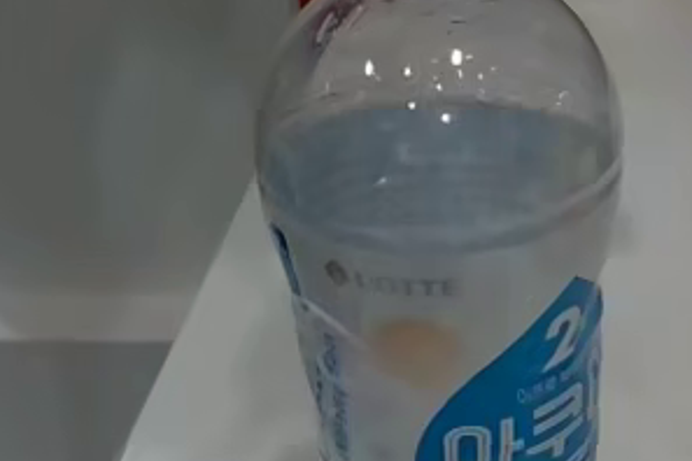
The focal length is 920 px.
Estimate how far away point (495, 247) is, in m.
0.139
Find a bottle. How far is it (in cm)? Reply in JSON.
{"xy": [439, 178], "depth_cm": 13.5}
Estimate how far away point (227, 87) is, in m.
1.062
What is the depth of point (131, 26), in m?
1.023
